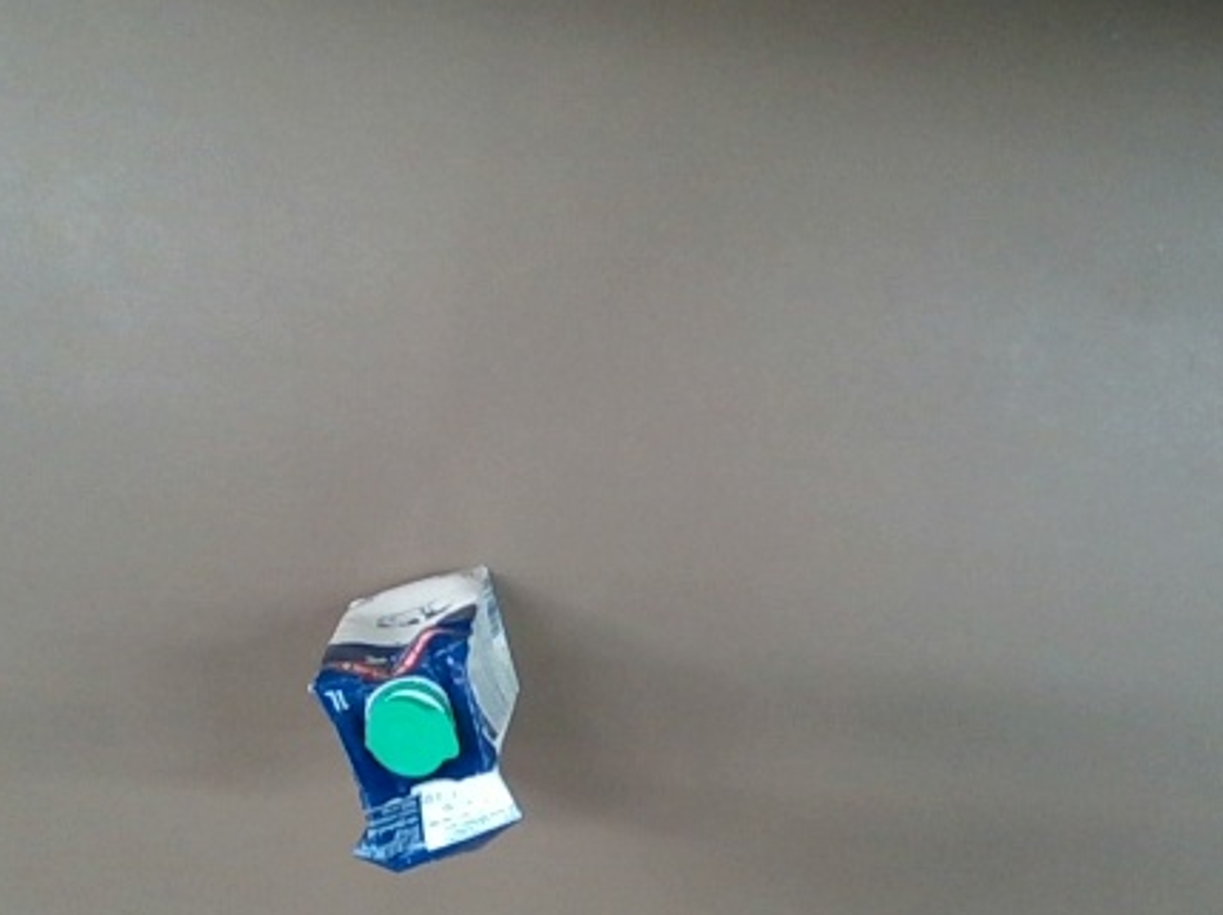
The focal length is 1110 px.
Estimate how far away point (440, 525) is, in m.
0.574
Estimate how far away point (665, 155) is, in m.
0.548
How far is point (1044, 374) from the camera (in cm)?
56.0
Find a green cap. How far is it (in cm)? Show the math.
Location: (411, 736)
Edge pixels: (411, 676), (411, 776)
Size in the image = 776 - 676 = 100 px
Actual size ≈ 3.5 cm
Depth = focal length × actual size / size in the image = 1110 × 3.5 / 100 = 38.9 cm
